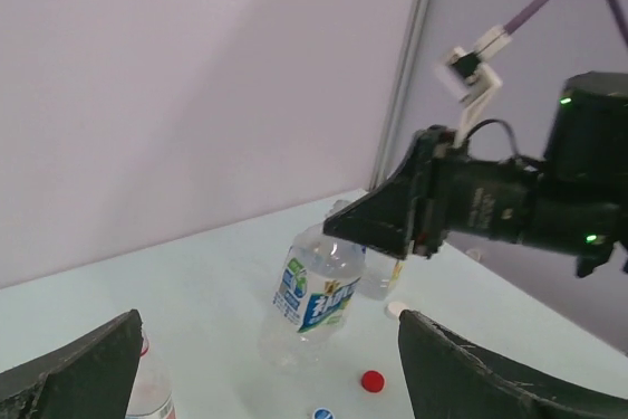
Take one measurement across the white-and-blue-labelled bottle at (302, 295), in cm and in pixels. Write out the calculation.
Real size: about 7.3 cm
Opposite edges: (276, 286), (346, 312)
Size in the image = sqrt((346 - 276)^2 + (312 - 286)^2) = 75 px
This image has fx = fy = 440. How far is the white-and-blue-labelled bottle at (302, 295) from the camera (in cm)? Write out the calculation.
Depth = focal length * real size / size in the image = 440 * 7.3 / 75 = 42.8 cm
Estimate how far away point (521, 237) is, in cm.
31.9
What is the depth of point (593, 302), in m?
0.795
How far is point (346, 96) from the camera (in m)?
0.926
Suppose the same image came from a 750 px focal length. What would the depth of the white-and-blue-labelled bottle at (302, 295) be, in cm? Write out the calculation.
Depth = focal length * real size / size in the image = 750 * 7.3 / 75 = 73.0 cm
